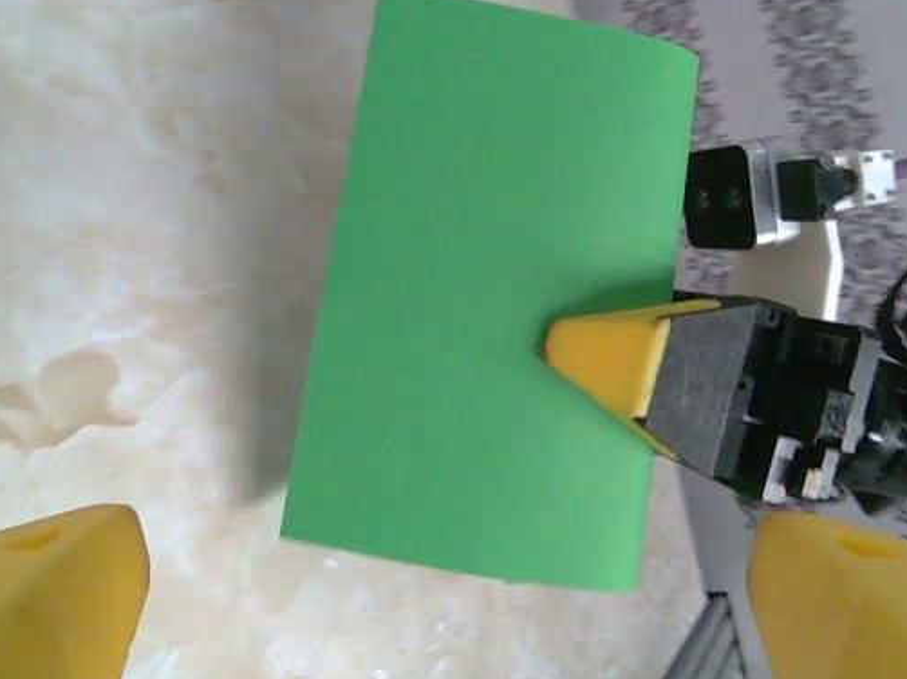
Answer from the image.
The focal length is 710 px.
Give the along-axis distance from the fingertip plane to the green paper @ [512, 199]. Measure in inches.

Roughly 6.4 in.

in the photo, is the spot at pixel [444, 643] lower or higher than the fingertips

Lower.

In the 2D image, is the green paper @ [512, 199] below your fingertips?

No.

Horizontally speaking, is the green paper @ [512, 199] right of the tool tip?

yes

